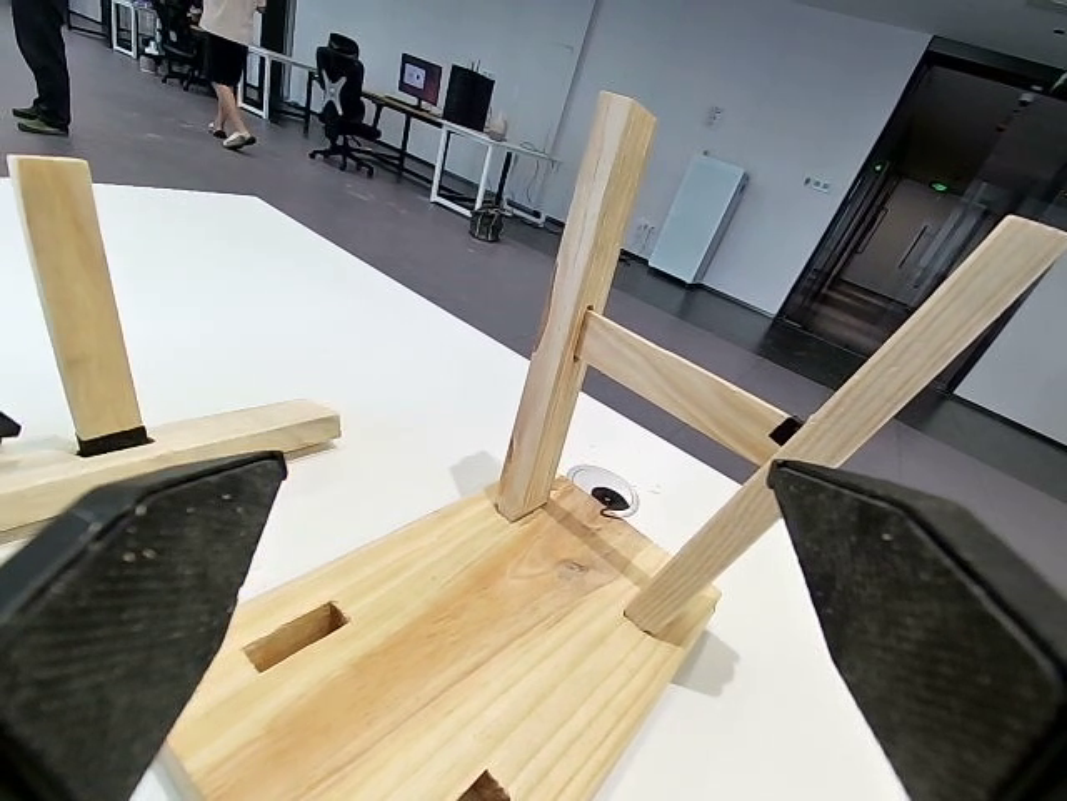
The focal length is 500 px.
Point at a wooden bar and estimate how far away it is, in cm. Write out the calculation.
Location: (706, 401)
Edge pixels: (583, 331), (770, 438)
Size in pixels = √((770 - 583)² + (438 - 331)²) = 215 px
True size ≈ 10.4 cm
Depth = focal length × true size / size in pixels = 500 × 10.4 / 215 = 24.2 cm
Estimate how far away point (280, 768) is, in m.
0.16
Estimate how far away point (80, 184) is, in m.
0.20
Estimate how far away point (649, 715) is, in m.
0.23
